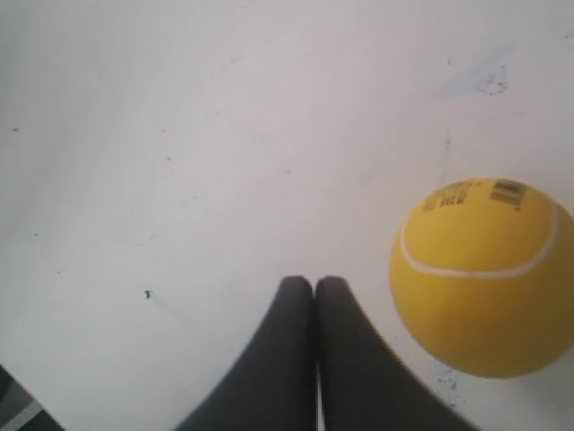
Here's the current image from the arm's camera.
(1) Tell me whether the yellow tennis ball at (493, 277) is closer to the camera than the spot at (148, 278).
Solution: Yep.
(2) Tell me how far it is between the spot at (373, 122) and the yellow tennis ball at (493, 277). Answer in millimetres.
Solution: 99 millimetres.
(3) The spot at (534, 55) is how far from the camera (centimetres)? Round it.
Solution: 20 centimetres.
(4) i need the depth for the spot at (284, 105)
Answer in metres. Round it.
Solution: 0.24 metres.
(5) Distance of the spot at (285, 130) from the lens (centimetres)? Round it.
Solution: 24 centimetres.
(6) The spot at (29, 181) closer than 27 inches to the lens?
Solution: Yep.
